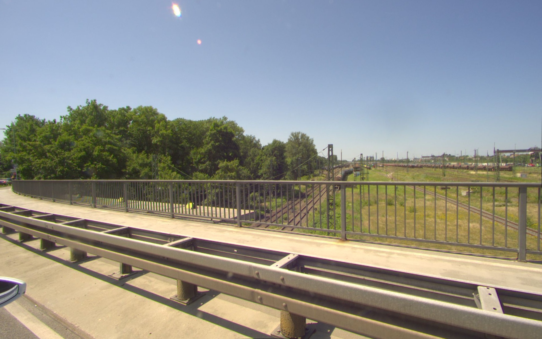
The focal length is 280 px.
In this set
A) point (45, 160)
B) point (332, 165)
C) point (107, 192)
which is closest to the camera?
point (107, 192)

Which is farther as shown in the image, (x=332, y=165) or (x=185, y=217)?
(x=332, y=165)

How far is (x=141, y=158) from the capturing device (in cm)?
4953

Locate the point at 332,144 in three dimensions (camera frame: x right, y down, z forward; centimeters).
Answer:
(506, -240, 2305)

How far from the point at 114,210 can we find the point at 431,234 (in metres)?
38.6

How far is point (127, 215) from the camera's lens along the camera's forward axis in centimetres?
810

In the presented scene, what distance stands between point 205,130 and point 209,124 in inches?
72.3

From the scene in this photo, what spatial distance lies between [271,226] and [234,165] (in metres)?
13.8

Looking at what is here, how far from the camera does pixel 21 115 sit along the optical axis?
55736mm

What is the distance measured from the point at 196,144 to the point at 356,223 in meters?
48.1

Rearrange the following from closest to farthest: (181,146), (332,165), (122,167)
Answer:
(332,165), (122,167), (181,146)

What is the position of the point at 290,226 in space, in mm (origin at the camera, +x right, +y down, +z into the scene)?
(3195, 8137, 45404)

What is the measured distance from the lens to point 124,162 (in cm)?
4907

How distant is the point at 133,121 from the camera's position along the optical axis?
69095mm

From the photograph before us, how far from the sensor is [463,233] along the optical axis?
120 feet

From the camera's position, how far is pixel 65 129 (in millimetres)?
45154

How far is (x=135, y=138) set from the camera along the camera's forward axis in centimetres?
6220

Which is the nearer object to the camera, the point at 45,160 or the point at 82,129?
the point at 45,160

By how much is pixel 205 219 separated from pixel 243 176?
152 ft

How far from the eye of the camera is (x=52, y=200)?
13.4 metres

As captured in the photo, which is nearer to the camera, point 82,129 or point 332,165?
point 332,165

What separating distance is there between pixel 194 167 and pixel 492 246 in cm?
5893

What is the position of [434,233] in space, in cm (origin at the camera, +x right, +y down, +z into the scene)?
(2164, 751, 3686)
